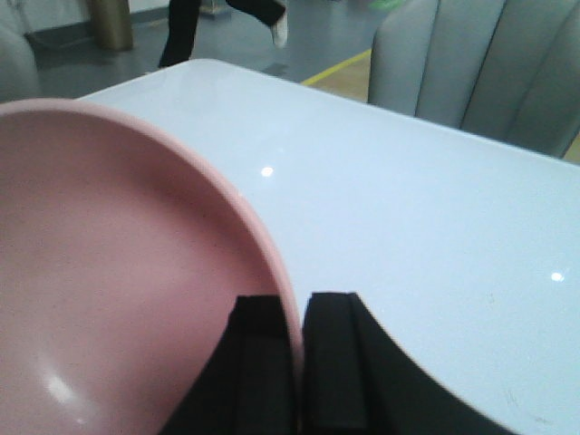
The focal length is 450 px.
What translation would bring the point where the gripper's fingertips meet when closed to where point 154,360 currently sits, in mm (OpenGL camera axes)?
(-49, -21, -39)

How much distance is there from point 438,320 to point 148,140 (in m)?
0.316

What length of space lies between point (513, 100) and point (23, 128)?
103.4 centimetres

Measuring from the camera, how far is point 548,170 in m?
0.567

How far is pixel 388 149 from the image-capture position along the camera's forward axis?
594 mm

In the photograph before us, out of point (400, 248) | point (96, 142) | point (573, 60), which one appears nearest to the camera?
point (96, 142)

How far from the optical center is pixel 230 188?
0.357ft

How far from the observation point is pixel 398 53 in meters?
1.015

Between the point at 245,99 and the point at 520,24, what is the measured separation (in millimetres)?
633

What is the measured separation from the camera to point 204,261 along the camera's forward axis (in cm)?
14.6

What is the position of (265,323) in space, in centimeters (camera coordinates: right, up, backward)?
(-0.5, -2.5, -9.7)

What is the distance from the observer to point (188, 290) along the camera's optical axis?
15.0 centimetres

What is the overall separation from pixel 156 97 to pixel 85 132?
2.003 ft

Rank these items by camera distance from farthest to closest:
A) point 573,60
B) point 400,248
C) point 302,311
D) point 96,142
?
point 573,60
point 400,248
point 302,311
point 96,142

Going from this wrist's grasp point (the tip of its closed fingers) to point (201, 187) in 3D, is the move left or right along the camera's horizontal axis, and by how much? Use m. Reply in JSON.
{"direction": "left", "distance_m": 0.027}

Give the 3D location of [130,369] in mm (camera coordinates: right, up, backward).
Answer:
(-54, -56, -156)

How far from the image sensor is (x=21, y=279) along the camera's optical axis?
0.150 metres

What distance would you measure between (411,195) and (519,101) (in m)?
0.607

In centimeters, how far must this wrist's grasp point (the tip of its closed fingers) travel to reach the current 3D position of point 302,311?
25.7

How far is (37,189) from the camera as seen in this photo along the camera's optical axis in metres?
0.135

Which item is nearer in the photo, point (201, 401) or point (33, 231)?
point (201, 401)

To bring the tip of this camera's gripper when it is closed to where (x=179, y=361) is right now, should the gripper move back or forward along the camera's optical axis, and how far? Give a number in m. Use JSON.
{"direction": "forward", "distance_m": 0.037}

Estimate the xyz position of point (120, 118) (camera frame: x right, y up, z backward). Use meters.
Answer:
(-0.042, 0.023, -0.114)

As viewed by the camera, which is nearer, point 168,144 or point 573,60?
point 168,144

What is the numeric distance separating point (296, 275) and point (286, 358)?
31.6cm

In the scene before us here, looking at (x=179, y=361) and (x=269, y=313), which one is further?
(x=179, y=361)

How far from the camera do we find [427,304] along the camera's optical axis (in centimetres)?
37.9
